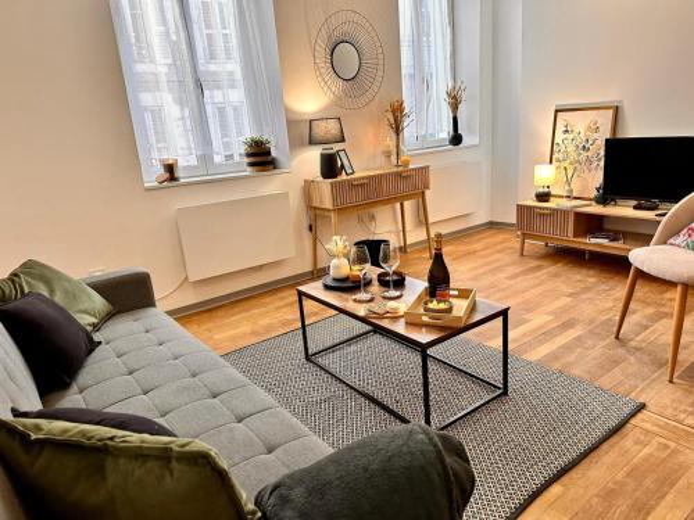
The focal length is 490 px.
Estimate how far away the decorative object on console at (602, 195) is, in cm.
382.9
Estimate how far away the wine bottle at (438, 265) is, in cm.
202.5
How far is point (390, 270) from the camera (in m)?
2.145
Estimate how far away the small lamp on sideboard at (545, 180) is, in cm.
415.6
